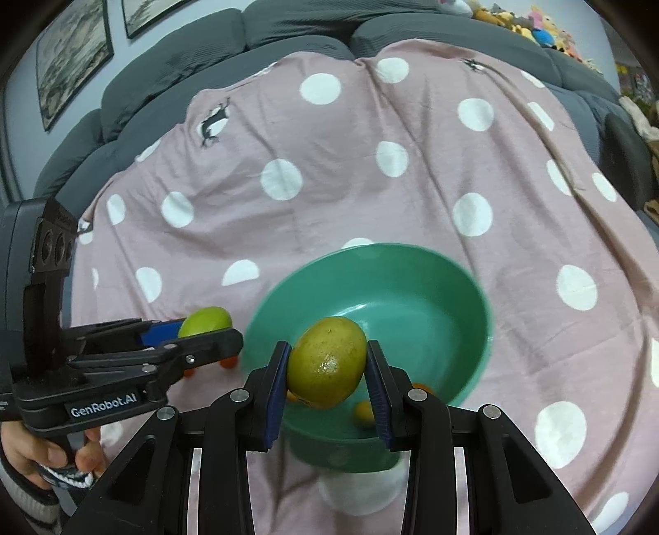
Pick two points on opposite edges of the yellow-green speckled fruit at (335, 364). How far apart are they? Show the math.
Physical size ≈ 3.2 cm
Edge pixels: (292, 349), (363, 375)
Size in pixels = √((363 − 292)² + (375 − 349)²) = 76 px
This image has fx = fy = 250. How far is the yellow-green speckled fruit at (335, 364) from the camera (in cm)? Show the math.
Distance = focal length × physical size / size in pixels = 250 × 3.2 / 76 = 10.5 cm
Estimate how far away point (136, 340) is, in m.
0.136
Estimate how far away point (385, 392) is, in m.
0.081
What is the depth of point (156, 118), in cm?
44.0
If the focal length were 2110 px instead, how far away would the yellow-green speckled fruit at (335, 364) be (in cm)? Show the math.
Distance = focal length × physical size / size in pixels = 2110 × 3.2 / 76 = 88.8 cm
